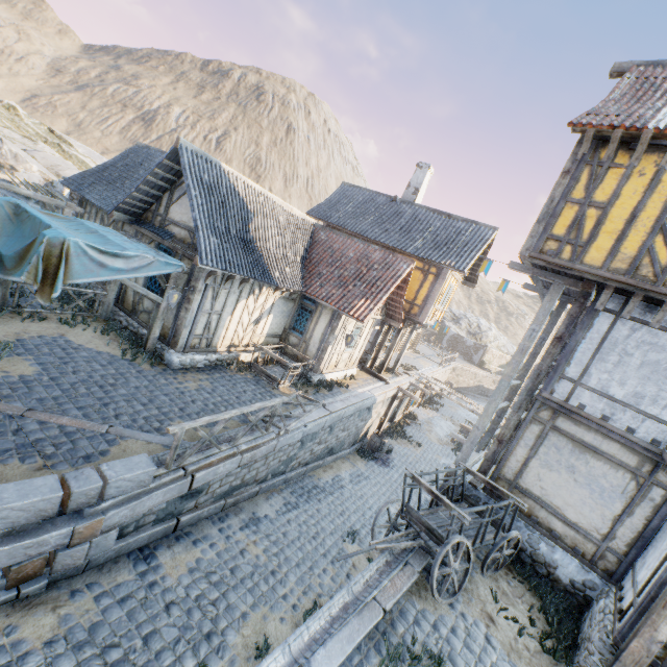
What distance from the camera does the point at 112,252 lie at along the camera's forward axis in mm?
8141

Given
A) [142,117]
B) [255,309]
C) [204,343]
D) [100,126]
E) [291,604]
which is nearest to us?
[291,604]

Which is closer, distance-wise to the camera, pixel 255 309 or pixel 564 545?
pixel 564 545

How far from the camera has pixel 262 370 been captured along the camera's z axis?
12297mm

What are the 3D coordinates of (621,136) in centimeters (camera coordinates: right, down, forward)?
(632, -433, 731)

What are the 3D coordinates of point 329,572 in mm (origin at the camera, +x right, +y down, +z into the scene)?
(-88, 5782, 8062)

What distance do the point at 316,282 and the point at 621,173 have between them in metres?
9.91

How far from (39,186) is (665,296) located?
2015 centimetres

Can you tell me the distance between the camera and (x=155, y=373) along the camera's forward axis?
966cm

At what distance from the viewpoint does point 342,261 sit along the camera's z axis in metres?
14.9

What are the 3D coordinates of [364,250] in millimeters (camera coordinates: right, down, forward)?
(1389, -3744, 15070)

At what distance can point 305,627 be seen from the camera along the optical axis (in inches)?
186

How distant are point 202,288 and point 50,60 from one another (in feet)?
333

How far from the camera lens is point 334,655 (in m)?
4.46

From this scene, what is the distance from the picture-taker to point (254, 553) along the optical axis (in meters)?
7.44

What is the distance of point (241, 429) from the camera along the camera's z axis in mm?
8664

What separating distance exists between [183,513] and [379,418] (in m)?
13.3

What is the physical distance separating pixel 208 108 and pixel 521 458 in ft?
304

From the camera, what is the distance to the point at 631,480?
724 cm

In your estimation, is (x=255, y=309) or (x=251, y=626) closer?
(x=251, y=626)

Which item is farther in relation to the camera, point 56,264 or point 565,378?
point 565,378

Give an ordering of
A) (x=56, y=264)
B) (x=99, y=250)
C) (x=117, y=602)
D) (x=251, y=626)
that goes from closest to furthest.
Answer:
(x=117, y=602) → (x=251, y=626) → (x=56, y=264) → (x=99, y=250)

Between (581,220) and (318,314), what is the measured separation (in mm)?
9185
